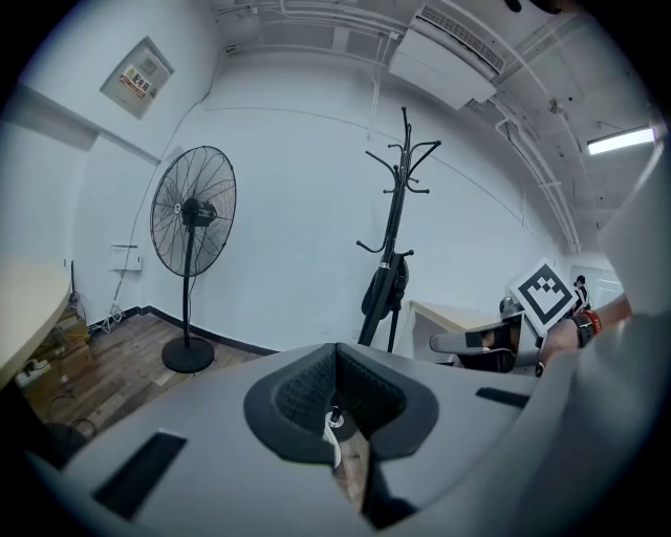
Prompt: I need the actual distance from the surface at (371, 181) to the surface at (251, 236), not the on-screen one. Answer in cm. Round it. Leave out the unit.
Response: 108

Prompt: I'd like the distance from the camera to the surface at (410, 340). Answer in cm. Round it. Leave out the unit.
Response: 142

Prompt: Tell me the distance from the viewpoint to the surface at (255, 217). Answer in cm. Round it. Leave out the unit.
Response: 114

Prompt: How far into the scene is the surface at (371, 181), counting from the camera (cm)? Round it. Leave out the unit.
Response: 124

